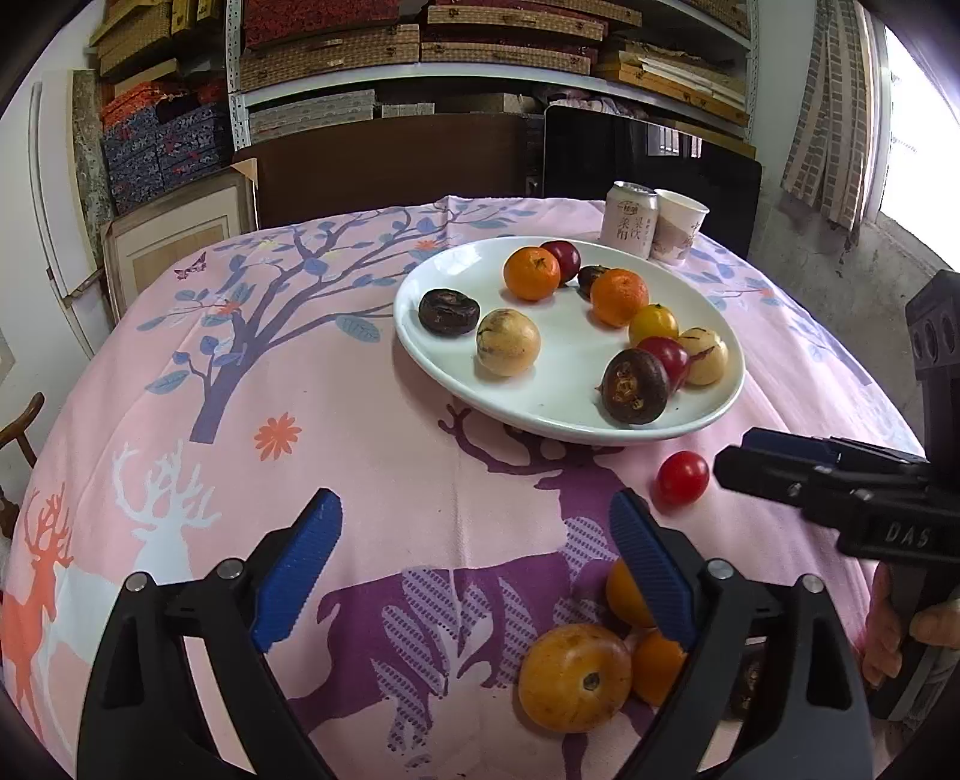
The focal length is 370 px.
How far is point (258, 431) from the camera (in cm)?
19.9
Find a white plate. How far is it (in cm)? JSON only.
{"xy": [555, 399], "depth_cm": 21.5}
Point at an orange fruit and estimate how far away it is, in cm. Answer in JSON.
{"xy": [531, 272], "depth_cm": 27.3}
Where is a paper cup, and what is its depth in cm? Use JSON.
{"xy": [681, 215], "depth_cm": 34.6}
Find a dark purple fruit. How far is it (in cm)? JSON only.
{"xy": [448, 312], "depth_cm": 24.1}
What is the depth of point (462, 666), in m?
0.118
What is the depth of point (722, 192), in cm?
99.8
